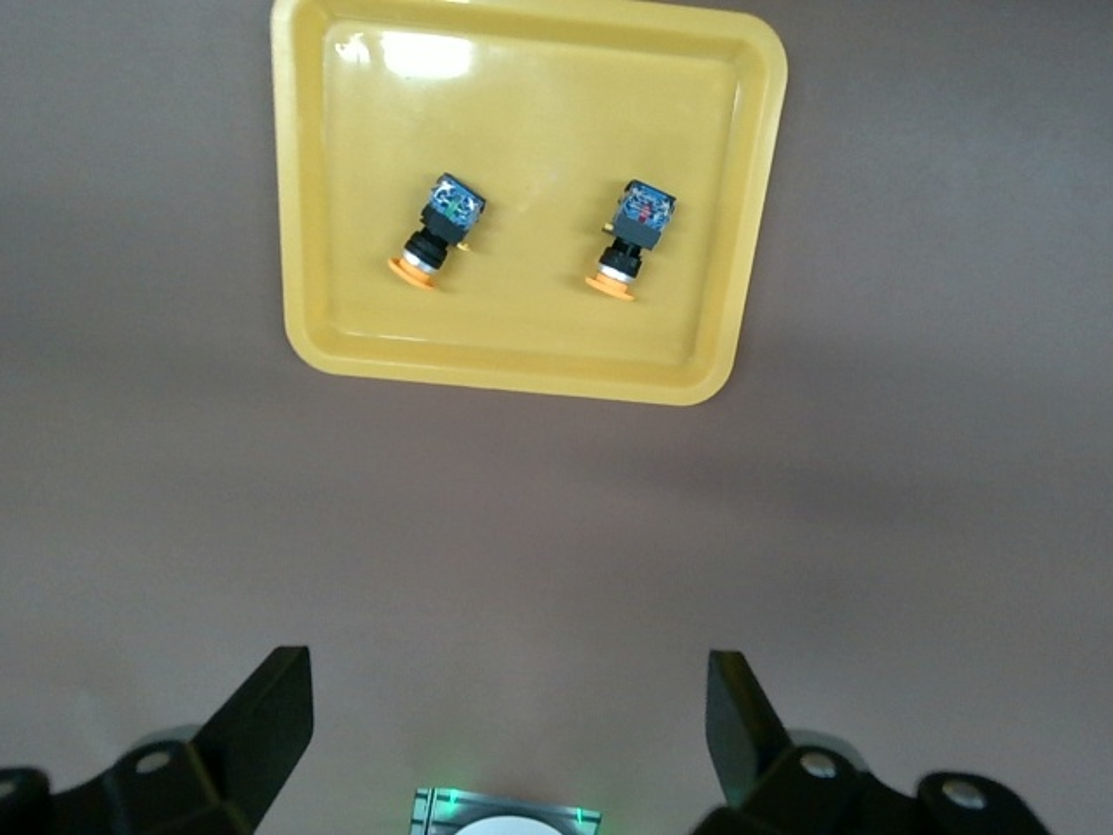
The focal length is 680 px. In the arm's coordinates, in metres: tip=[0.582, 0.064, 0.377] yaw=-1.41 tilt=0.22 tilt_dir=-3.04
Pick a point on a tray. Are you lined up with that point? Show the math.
Tray: pixel (505, 374)
Spot straight below the gripper: (547, 336)
Gap right in the image ≈ -0.032 m
Gap up in the image ≈ -0.024 m
Image right, in the arm's axes = (cos(yaw), sin(yaw)) = (cos(-1.41), sin(-1.41)) = (0.160, -0.987)
Image up, in the arm's axes = (-sin(yaw), cos(yaw)) = (0.987, 0.160)
Move = gap right × image right + gap up × image up = -0.032 × (0.160, -0.987) + (-0.024) × (0.987, 0.160) = (-0.029, 0.028) m
Goal = tip + move = (0.582, 0.064) + (-0.029, 0.028) = (0.553, 0.092) m
Length of the move = √((-0.029)² + 0.028²) = 0.040 m
Lined up (within 0.02 m)? 0.040 ≥ 0.02, so no
